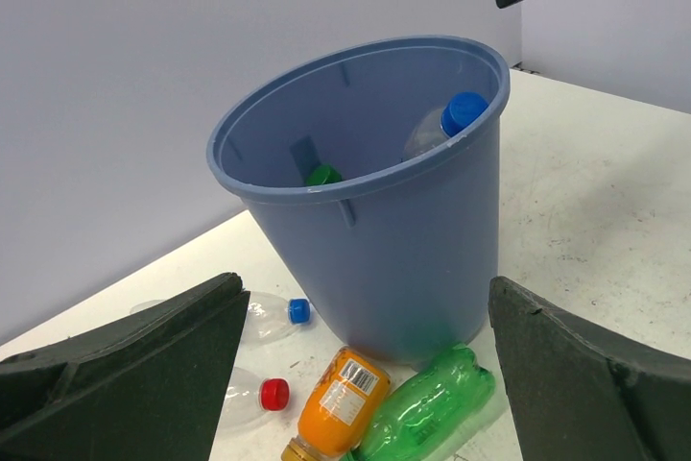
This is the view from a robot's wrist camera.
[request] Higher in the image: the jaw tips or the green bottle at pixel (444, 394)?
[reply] the jaw tips
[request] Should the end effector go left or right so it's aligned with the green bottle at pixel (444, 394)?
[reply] right
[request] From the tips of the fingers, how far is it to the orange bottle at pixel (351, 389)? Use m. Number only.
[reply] 0.268
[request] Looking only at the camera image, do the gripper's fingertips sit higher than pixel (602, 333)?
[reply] yes
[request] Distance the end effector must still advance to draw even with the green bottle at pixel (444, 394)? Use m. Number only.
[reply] 0.046
